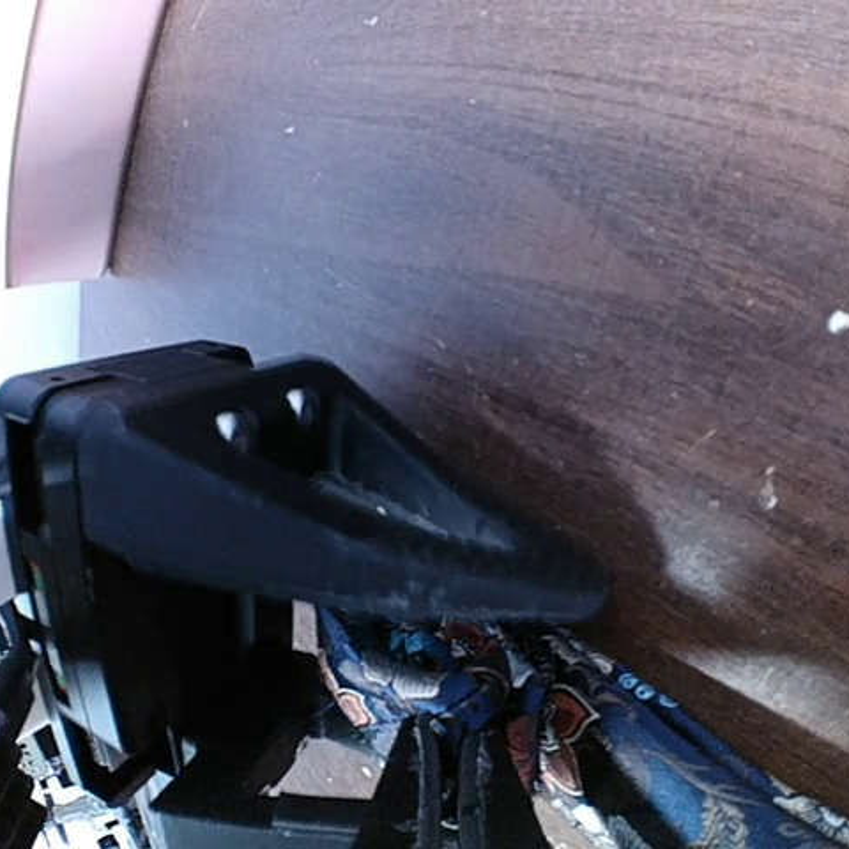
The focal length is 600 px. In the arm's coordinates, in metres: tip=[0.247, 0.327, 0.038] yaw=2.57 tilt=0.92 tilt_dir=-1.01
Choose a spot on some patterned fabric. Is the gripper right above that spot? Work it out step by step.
Patterned fabric: pixel (600, 743)
Where the gripper would land: (551, 691)
Offset right in the picture ≈ 0.021 m
Offset up in the picture ≈ 0.004 m
Picture right, in the arm's axes = (cos(yaw), sin(yaw)) = (cos(2.57), sin(2.57)) = (-0.841, 0.541)
Picture up, in the arm's axes = (-sin(yaw), cos(yaw)) = (-0.541, -0.841)
Move = offset right × picture right + offset up × picture up = 0.021 × (-0.841, 0.541) + 0.004 × (-0.541, -0.841) = (-0.020, 0.008) m
Goal = tip + move = (0.247, 0.327) + (-0.020, 0.008) = (0.227, 0.335) m
Distance to move = √((-0.020)² + 0.008²) = 0.022 m
Lined up (within 0.02 m)? 0.022 ≥ 0.02, so no
